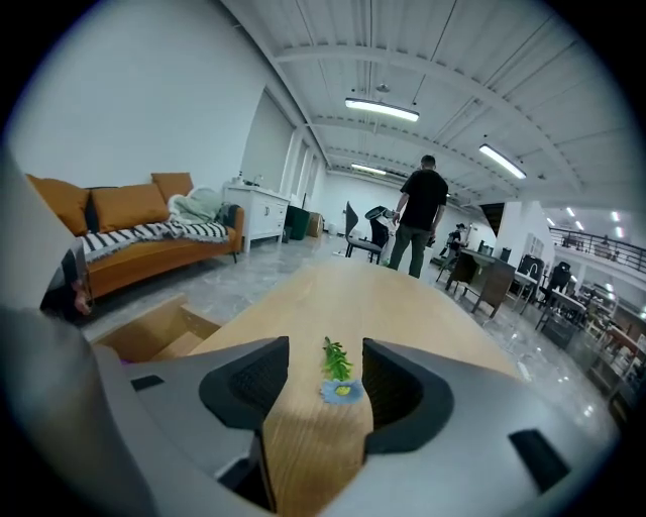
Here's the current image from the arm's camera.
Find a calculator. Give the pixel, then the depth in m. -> This photo doesn't show any calculator.
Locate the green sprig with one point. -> (341, 390)
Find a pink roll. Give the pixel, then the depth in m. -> I can't spot any pink roll.
